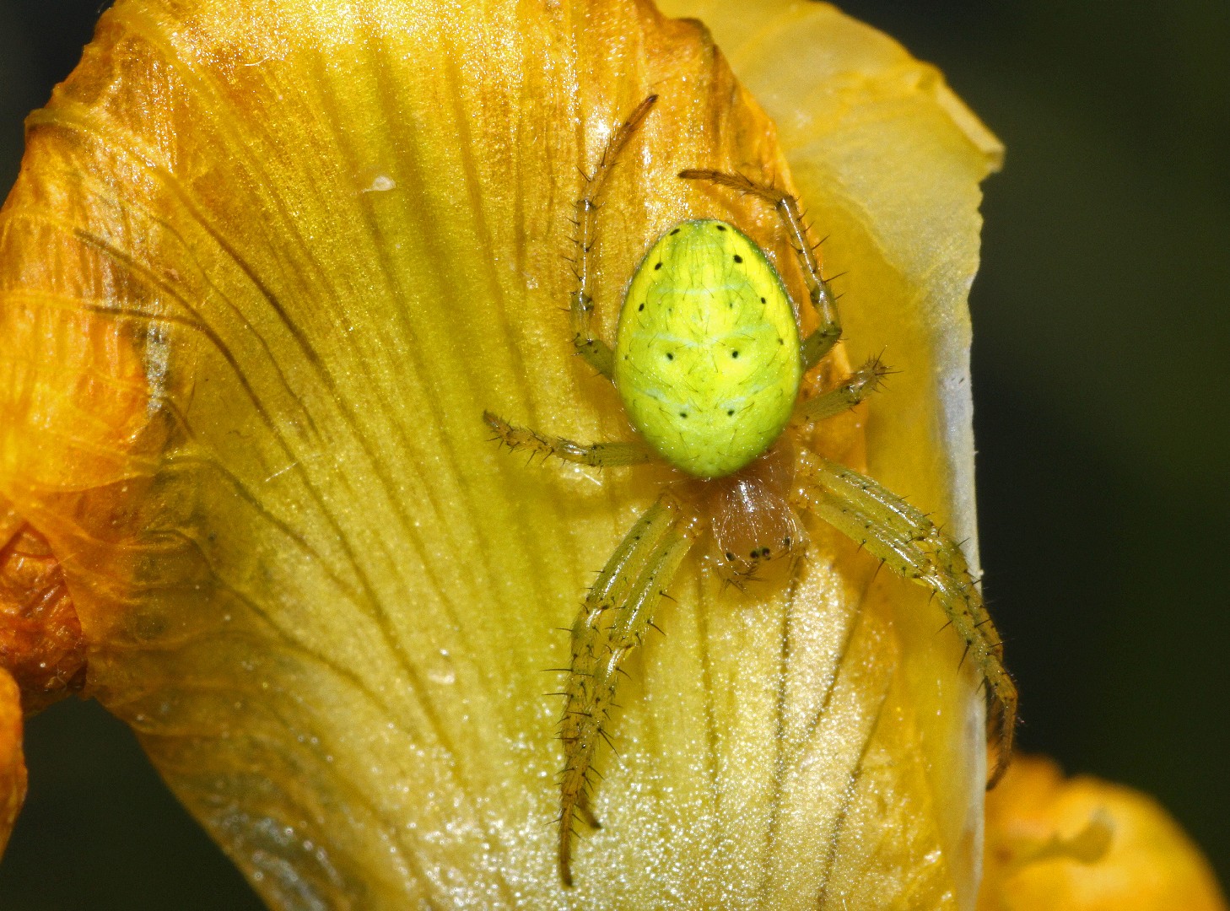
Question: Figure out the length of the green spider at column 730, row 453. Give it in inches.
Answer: 0.6

